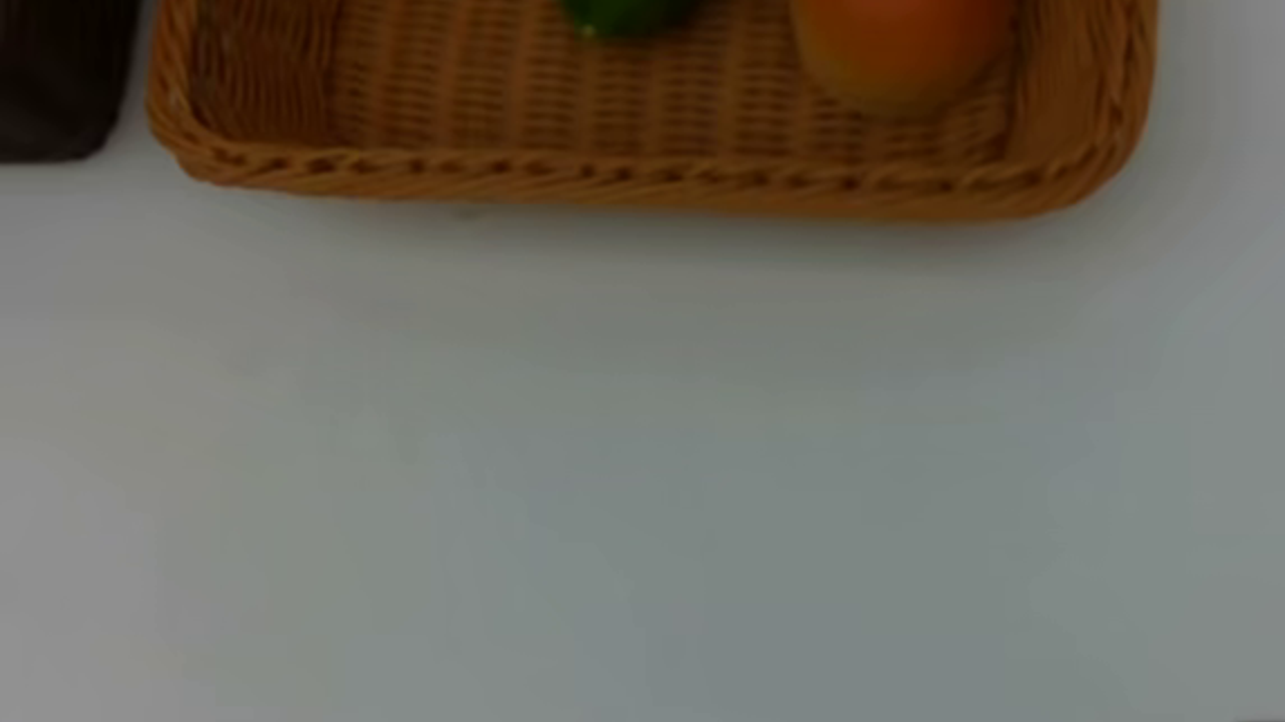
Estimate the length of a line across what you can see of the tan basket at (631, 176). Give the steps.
Real span ≈ 29.3 cm
Opposite edges: (149, 69), (1153, 69)
Span in the image = 1153 − 149 = 1004 px
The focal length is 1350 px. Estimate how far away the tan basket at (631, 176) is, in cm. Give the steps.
Distance from the camera = focal length × real span ÷ span in the image = 1350 × 29.3 ÷ 1004 = 39.4 cm
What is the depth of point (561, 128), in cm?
45.2
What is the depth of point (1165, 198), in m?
0.430
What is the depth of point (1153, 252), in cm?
42.7
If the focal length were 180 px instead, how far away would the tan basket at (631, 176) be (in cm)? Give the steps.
Distance from the camera = focal length × real span ÷ span in the image = 180 × 29.3 ÷ 1004 = 5.3 cm
